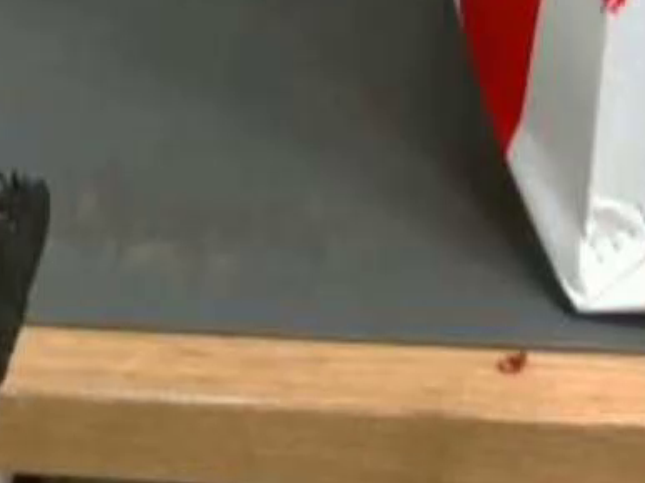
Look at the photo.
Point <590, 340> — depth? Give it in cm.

The depth is 25.8 cm.

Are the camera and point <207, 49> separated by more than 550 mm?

no

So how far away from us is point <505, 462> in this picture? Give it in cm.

Somewhere near 24.9 cm.

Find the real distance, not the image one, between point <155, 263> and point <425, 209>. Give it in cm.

approx 10.0 cm

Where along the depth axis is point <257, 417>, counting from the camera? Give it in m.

It's about 0.247 m away.

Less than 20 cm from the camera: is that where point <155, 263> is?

no

